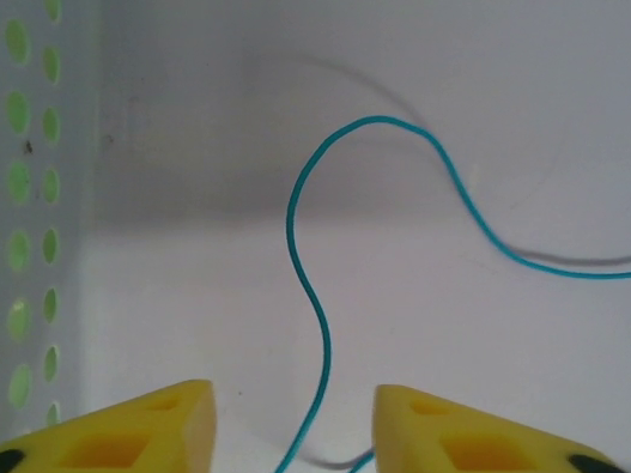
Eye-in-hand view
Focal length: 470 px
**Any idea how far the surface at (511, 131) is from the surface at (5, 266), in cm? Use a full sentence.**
The actual distance between the surface at (511, 131) and the surface at (5, 266) is close to 14.3 cm.

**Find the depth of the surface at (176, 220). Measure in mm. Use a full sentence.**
The surface at (176, 220) lies at roughly 135 mm from the camera.

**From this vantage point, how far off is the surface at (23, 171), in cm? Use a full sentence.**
The surface at (23, 171) has a depth from the camera of 9.8 cm.

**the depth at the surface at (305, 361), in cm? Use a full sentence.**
Looking through the camera, the surface at (305, 361) is about 14.4 cm away.

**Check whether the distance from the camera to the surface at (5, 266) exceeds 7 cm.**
yes

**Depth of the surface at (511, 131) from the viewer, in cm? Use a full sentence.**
The distance from the camera to the surface at (511, 131) is 15.0 cm.

